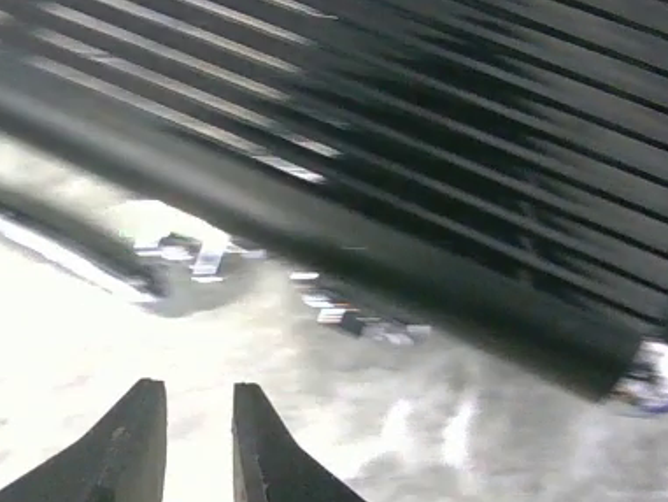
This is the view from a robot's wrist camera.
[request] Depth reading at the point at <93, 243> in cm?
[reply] 20.5 centimetres
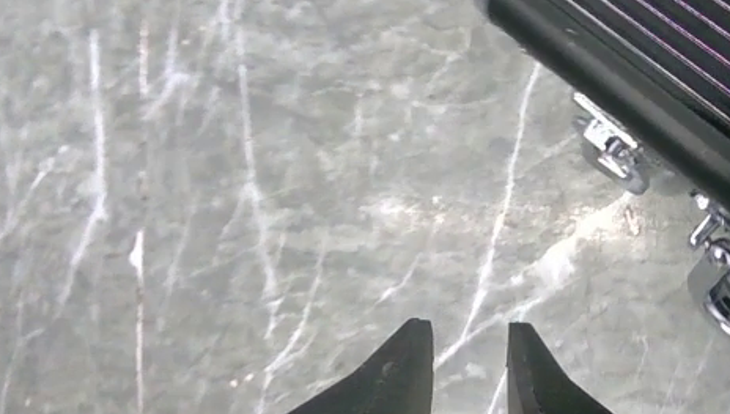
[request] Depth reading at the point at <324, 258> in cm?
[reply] 30.7 centimetres
